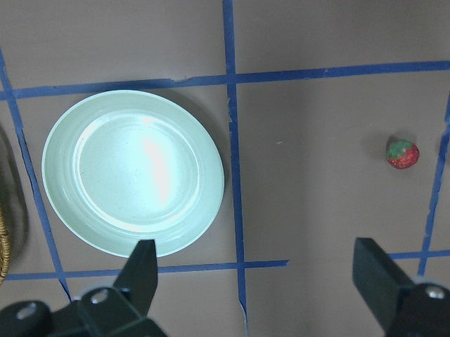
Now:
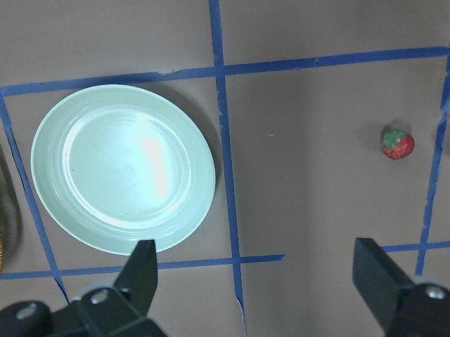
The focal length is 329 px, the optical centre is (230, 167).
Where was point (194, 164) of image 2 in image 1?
[203, 170]
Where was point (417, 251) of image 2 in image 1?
[418, 259]
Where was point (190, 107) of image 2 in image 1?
[201, 114]
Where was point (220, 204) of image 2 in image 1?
[227, 210]
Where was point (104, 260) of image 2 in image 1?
[109, 263]
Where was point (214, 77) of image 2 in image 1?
[225, 85]
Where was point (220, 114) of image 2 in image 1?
[230, 120]
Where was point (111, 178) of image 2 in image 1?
[120, 182]
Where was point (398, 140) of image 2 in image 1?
[403, 150]
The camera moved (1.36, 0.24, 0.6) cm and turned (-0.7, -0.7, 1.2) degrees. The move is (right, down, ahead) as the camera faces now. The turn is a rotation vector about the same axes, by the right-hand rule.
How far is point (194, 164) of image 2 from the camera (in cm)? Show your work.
Match in image 1: (203, 170)
Lens distortion: small
Corrected for the turn = (203, 170) rotated by (0.7, 0.7, -1.2) degrees = (207, 167)
Parallax in x = 207 - 194 = 13 px
Pixels from centre = 207 - 230 = -23 px
Depth = (focal length · move right - pixels from centre · move ahead) / parallax = (329 · 1.36 - (-23) · 0.6) / 13 = (447.44 - (-13.8)) / 13 = 461.24 / 13 = 35.5 cm
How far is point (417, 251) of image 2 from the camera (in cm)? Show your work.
Match in image 1: (418, 259)
Lens distortion: small
Corrected for the turn = (418, 259) rotated by (0.7, 0.7, -1.2) degrees = (425, 251)
Parallax in x = 425 - 417 = 8 px, too small to triangulate
Depth ≈ 41.9 cm
